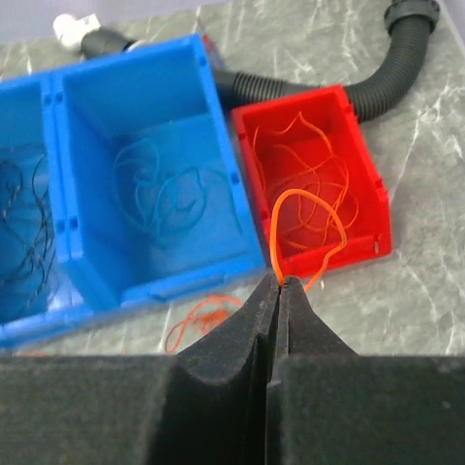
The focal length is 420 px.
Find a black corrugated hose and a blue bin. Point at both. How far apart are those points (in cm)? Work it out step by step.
Black corrugated hose: pixel (395, 73), depth ≈ 49.5 cm
Blue bin: pixel (159, 242), depth ≈ 46.2 cm
Difference in the image plane ≈ 33.4 cm
Depth difference = 49.5 − 46.2 = 3.3 cm
Distance = √(difference in the image plane² + depth difference²) = √(33.4² + 3.3²) = 33.6 cm
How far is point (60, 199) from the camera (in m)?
0.362
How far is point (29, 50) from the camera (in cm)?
56.3
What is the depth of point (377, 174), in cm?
40.1
